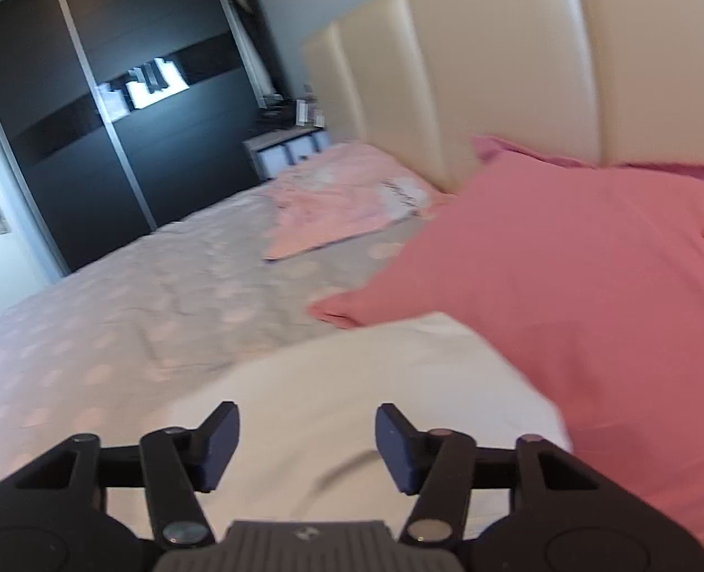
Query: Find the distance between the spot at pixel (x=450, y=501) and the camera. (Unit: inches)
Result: Approx. 2.5 in.
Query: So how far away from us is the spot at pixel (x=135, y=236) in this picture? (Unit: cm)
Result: Approx. 213.9 cm.
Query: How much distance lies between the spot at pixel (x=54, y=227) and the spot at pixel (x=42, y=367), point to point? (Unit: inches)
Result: Approx. 63.2 in.
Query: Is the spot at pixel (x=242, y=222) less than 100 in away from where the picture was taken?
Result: Yes.
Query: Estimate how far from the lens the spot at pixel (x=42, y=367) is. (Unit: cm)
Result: Approx. 78.1 cm.
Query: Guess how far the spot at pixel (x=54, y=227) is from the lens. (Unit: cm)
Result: Approx. 193.6 cm.
